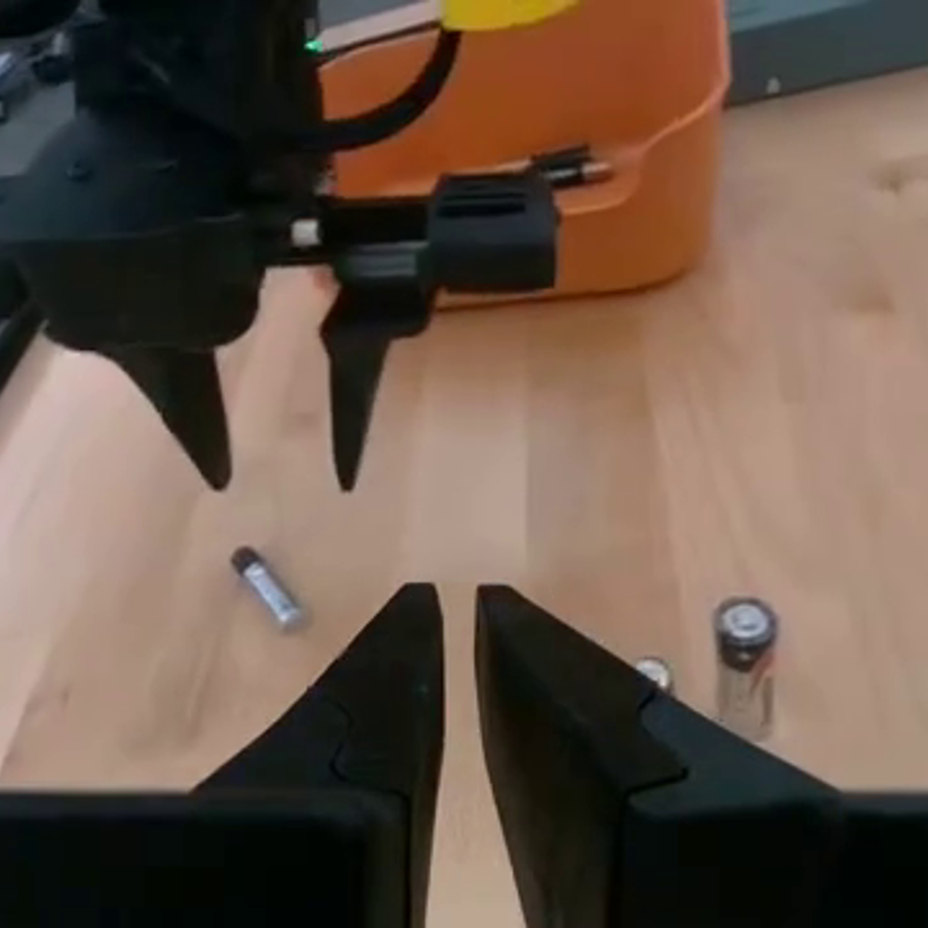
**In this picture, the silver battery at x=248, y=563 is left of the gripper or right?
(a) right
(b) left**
b

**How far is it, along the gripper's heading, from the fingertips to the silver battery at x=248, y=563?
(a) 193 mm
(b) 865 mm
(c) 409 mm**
a

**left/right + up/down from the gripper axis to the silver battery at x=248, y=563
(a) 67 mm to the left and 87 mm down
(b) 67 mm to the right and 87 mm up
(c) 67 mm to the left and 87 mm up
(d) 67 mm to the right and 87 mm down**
a

